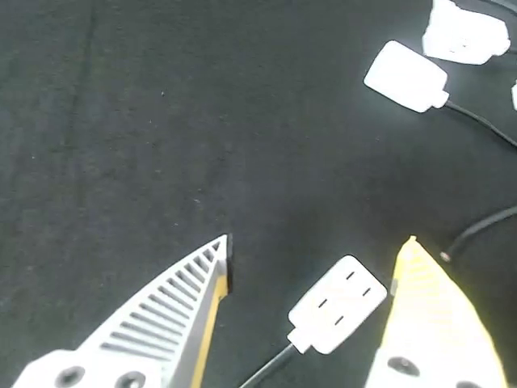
In the real world, the longest dimension of the outlet socket located at (339, 303) is about 6.7cm.
From the lens, the outlet socket located at (339, 303) is about 22.8cm away.
